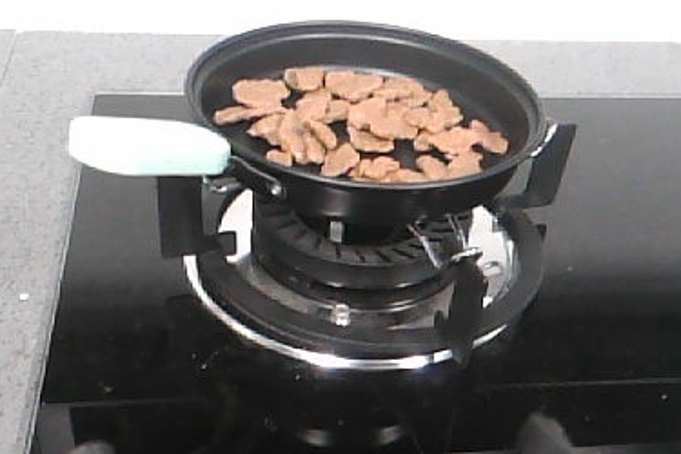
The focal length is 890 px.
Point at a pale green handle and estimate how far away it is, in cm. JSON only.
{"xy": [131, 148], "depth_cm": 29.9}
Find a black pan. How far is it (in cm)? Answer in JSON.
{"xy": [491, 93], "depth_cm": 44.7}
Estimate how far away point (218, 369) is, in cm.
39.7
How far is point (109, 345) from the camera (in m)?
0.405
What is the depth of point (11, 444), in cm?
36.2
